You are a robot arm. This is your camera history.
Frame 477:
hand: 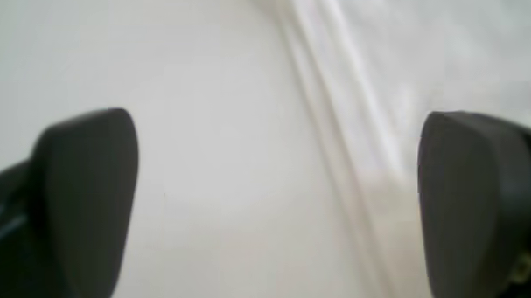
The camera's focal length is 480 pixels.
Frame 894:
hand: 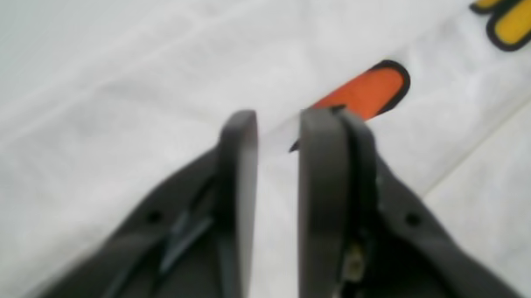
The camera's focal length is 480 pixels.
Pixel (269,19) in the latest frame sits 20.7 cm from the camera.
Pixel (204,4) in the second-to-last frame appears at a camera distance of 25.0 cm.
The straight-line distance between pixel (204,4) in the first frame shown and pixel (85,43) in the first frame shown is 7.4 cm.
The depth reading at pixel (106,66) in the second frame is 19.9 cm.
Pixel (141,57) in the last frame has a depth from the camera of 20.1 cm.
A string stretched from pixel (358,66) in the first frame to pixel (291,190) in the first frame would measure 6.4 cm.
